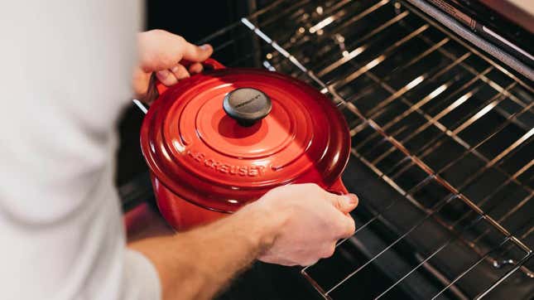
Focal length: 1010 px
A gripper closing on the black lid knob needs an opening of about 2.2 inches.
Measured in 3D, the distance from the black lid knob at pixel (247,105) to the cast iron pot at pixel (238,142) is 2.0 inches.
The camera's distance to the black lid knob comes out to 45.4 inches.
